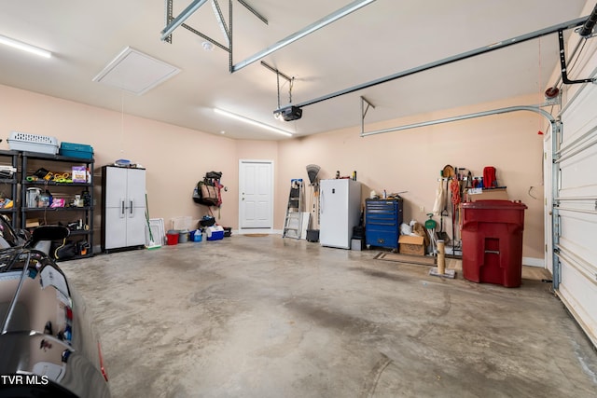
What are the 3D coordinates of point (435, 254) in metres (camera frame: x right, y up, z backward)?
(2.70, -1.11, -4.82)

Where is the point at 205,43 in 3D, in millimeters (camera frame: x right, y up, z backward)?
(-1070, 1795, -2811)

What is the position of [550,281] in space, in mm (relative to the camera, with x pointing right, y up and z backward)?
(3449, -1135, -3334)

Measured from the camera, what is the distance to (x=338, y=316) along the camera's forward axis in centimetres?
236

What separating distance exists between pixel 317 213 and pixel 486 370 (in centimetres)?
542

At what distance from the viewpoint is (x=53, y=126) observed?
15.2ft

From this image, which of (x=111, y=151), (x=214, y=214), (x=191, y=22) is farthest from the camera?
(x=214, y=214)

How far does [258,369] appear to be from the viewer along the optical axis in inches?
64.2

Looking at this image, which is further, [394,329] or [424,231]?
[424,231]

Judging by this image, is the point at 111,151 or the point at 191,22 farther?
the point at 111,151

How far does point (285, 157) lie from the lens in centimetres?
768

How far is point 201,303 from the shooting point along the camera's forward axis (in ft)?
8.63

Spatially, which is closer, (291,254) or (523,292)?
(523,292)

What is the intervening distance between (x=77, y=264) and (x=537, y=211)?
26.1 ft

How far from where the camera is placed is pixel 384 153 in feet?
19.1

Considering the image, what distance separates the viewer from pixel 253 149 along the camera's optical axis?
7809 mm

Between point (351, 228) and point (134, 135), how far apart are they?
5447mm

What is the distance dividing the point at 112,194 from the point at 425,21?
19.4 ft

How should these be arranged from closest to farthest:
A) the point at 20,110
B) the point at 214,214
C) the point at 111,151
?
the point at 20,110, the point at 111,151, the point at 214,214

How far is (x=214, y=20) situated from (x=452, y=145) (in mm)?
4763

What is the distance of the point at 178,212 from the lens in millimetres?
6480

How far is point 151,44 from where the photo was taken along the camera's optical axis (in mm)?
3031

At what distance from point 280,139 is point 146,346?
6584 mm
